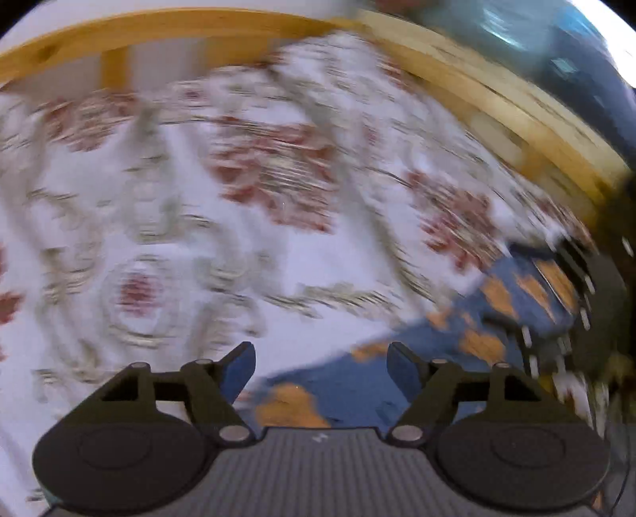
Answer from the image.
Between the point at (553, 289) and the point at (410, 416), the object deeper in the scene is the point at (553, 289).
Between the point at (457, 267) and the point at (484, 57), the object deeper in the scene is the point at (484, 57).
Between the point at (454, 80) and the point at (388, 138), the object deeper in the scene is the point at (454, 80).
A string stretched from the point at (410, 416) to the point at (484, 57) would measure sixty-six centimetres.
